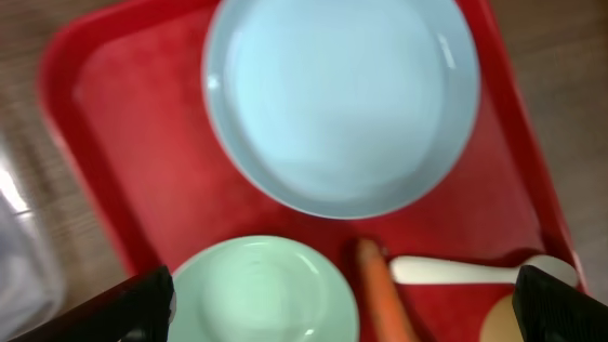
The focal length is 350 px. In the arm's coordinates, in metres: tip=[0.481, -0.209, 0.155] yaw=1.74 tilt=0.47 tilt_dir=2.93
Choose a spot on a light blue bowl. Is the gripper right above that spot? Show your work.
Light blue bowl: at (340, 71)
Where the gripper would land: (306, 204)
Gap right in the picture ≈ 0.025 m
Gap up in the picture ≈ 0.092 m
Picture right, in the arm's axes = (cos(yaw), sin(yaw)) = (cos(1.74), sin(1.74)) = (-0.168, 0.986)
Picture up, in the arm's axes = (-sin(yaw), cos(yaw)) = (-0.986, -0.168)
Move = gap right × picture right + gap up × picture up = 0.025 × (-0.168, 0.986) + 0.092 × (-0.986, -0.168) = (-0.095, 0.009) m
Goal = tip + move = (0.481, -0.209) + (-0.095, 0.009) = (0.386, -0.200) m
Distance to move = √((-0.095)² + 0.009²) = 0.095 m
Lined up (within 0.02 m)? 0.095 ≥ 0.02, so no
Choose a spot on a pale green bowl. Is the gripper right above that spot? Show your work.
Pale green bowl: at (265, 294)
Where the gripper would land: (306, 204)
Gap right in the picture ≈ -0.028 m
Gap up in the picture ≈ -0.067 m
Picture right, in the arm's axes = (cos(yaw), sin(yaw)) = (cos(1.74), sin(1.74)) = (-0.168, 0.986)
Picture up, in the arm's axes = (-sin(yaw), cos(yaw)) = (-0.986, -0.168)
Move = gap right × picture right + gap up × picture up = -0.028 × (-0.168, 0.986) + (-0.067) × (-0.986, -0.168) = (0.071, -0.016) m
Goal = tip + move = (0.481, -0.209) + (0.071, -0.016) = (0.552, -0.225) m
Distance to move = √(0.071² + (-0.016)²) = 0.073 m
Lined up (within 0.02 m)? 0.073 ≥ 0.02, so no
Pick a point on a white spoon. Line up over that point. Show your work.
White spoon: at (414, 270)
Where the gripper would land: (306, 204)
Gap right in the picture ≈ 0.081 m
Gap up in the picture ≈ -0.052 m
Picture right, in the arm's axes = (cos(yaw), sin(yaw)) = (cos(1.74), sin(1.74)) = (-0.168, 0.986)
Picture up, in the arm's axes = (-sin(yaw), cos(yaw)) = (-0.986, -0.168)
Move = gap right × picture right + gap up × picture up = 0.081 × (-0.168, 0.986) + (-0.052) × (-0.986, -0.168) = (0.038, 0.089) m
Goal = tip + move = (0.481, -0.209) + (0.038, 0.089) = (0.519, -0.120) m
Distance to move = √(0.038² + 0.089²) = 0.097 m
Lined up to begin with (within 0.02 m)? 0.097 ≥ 0.02, so no
